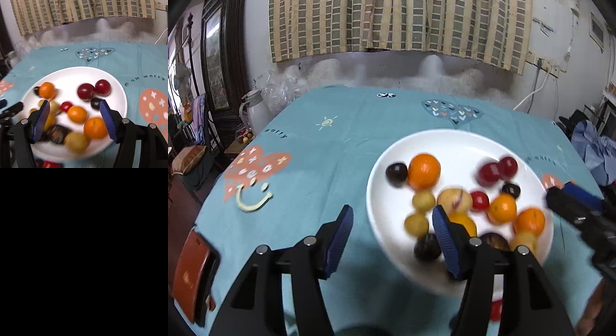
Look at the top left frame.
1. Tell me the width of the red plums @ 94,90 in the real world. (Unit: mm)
Something like 38 millimetres.
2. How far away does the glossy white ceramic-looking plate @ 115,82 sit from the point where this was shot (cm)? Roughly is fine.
Depth: 22 centimetres.
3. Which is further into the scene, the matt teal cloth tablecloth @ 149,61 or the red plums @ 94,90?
The matt teal cloth tablecloth is deeper.
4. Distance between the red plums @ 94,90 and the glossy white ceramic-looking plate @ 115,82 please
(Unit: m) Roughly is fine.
I'd say 0.06 metres.
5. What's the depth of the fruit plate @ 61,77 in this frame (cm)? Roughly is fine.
It's about 30 centimetres away.
